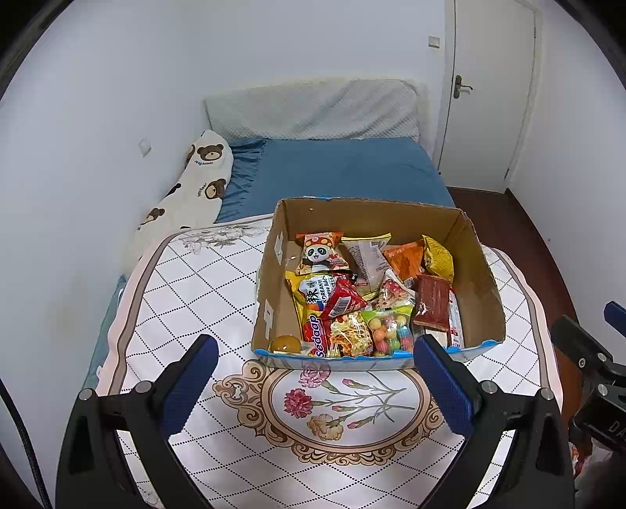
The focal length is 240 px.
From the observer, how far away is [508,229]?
1487mm

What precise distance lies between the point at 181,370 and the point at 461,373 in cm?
10.6

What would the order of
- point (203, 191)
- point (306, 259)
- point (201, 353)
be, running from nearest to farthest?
point (201, 353)
point (306, 259)
point (203, 191)

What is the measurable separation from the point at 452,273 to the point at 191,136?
1601mm

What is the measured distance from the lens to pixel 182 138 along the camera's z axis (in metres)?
1.165

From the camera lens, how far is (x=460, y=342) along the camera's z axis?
321 millimetres

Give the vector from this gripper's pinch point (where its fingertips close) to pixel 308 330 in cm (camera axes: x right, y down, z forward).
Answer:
(-0.9, 5.8, 20.5)

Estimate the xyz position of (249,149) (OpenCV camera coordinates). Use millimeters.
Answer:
(-430, -768, 1426)

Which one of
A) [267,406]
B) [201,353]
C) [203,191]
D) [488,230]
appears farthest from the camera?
[488,230]

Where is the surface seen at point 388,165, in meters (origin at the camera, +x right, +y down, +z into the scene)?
(0.416, -0.562, 1.224)

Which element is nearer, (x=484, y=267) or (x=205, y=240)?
(x=484, y=267)

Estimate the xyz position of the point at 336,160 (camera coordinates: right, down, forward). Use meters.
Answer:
(0.124, -0.602, 1.283)

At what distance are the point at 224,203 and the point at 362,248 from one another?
0.954 metres

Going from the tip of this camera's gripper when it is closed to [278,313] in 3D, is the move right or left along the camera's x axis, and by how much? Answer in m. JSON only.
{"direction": "left", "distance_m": 0.058}

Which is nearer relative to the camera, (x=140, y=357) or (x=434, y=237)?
(x=140, y=357)

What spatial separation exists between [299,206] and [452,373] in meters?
0.353

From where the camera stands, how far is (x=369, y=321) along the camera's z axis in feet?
1.085

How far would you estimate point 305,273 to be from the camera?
391 mm

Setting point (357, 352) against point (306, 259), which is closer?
point (357, 352)

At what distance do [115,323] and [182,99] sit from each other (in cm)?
144.1

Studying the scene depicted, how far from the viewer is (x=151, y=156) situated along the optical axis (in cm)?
93.7

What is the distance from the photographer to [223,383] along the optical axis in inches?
12.48

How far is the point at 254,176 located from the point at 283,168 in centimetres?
16.8

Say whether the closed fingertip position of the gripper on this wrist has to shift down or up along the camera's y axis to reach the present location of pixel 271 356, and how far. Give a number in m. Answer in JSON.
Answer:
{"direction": "down", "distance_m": 0.066}

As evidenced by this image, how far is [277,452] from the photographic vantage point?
0.905ft

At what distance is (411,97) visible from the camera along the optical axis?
122.0 cm

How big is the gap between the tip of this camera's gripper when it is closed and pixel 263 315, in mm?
182
